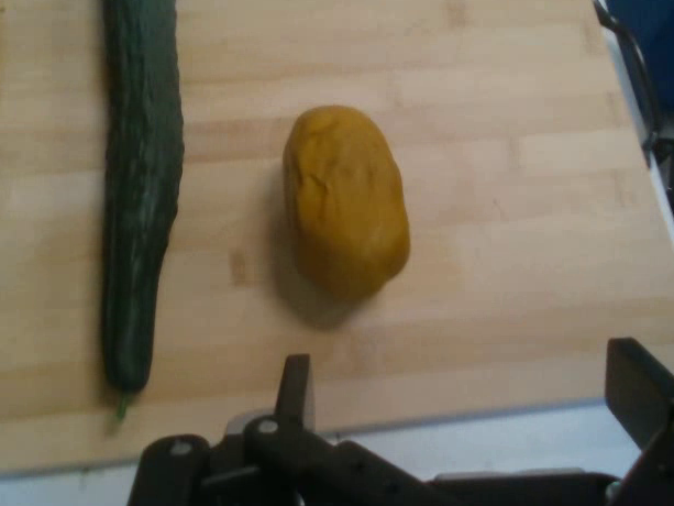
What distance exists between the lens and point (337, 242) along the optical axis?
28.5cm

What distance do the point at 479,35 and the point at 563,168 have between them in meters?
0.093

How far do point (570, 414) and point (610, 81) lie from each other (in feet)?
0.628

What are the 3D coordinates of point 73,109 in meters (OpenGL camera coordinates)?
(-0.137, 0.075, -0.349)

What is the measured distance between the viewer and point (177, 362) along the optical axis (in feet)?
1.010

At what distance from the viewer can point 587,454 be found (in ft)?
1.016

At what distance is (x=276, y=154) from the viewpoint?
0.350 metres

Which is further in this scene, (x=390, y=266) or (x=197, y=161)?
(x=197, y=161)

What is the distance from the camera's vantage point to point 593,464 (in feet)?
1.012

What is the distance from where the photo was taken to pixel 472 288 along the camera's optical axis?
0.332 meters

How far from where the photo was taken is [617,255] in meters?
0.344

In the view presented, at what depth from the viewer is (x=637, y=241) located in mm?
348

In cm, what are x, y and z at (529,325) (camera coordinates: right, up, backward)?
(9.4, -3.5, -32.8)

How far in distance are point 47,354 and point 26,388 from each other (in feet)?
0.055

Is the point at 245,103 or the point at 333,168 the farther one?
the point at 245,103

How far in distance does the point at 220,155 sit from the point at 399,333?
131 mm

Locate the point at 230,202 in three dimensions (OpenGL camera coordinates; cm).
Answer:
(-5.4, 2.6, -33.8)

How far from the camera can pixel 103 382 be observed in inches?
11.89

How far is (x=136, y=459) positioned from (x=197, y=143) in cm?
15.9

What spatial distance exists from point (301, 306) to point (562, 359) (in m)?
0.128

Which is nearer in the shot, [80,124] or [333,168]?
[333,168]
